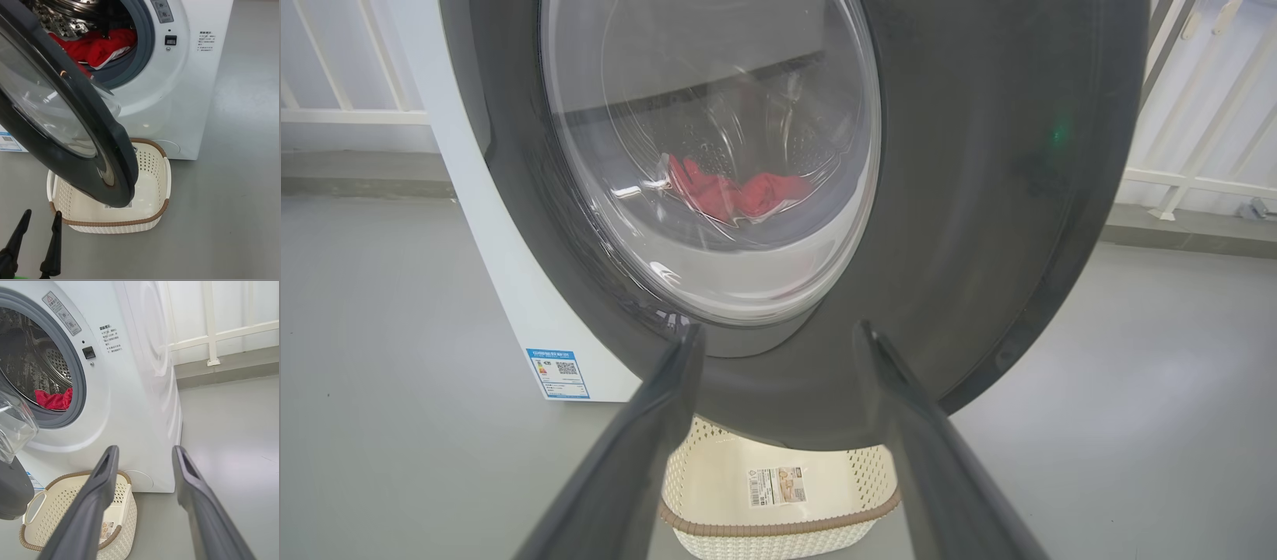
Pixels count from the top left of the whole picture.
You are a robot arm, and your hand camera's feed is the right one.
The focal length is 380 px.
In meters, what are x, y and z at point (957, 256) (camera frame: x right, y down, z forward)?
(0.075, -0.007, 0.161)

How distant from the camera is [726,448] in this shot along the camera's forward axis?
561 mm

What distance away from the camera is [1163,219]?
1.337 meters

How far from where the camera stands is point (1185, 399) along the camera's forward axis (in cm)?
71.4

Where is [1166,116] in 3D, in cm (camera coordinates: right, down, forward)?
(131.7, -53.4, 122.0)

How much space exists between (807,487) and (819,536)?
0.148 m

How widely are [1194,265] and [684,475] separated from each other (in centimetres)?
163.1

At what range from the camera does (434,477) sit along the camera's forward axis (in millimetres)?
500

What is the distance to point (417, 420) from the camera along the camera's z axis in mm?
566

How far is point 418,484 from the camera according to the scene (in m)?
0.489

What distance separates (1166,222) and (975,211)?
1778mm

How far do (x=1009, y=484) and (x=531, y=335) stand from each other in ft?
2.356

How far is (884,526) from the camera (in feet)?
1.618

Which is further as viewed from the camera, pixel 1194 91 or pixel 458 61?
pixel 1194 91

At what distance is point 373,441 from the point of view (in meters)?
0.531

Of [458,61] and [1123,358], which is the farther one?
[1123,358]

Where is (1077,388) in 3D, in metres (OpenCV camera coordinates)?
(0.582, 0.226, 0.724)

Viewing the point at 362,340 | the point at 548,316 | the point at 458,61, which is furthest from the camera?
the point at 362,340

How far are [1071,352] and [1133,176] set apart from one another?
952mm

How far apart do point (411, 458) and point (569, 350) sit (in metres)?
0.287

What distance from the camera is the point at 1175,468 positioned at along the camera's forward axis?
1.930ft

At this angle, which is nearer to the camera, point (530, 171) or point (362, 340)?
point (530, 171)

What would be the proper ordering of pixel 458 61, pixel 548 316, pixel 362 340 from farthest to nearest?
pixel 362 340
pixel 548 316
pixel 458 61
